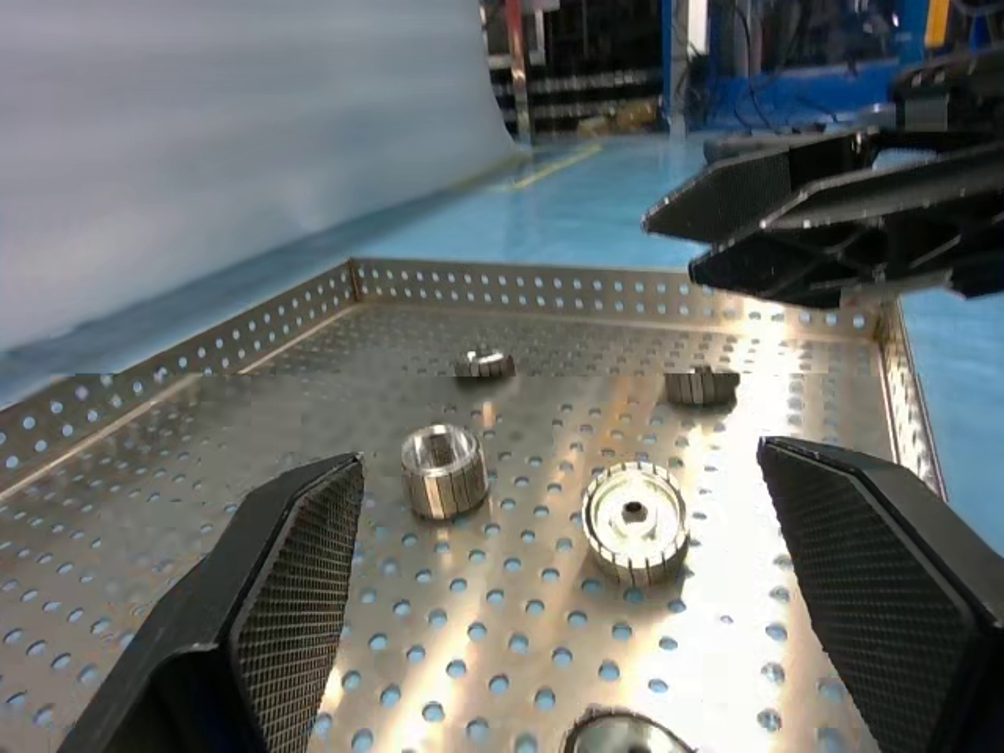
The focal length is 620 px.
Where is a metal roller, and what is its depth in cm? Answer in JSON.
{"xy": [444, 474], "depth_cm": 25.7}
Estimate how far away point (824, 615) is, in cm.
8.7
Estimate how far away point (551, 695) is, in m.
0.193
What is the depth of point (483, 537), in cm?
25.6
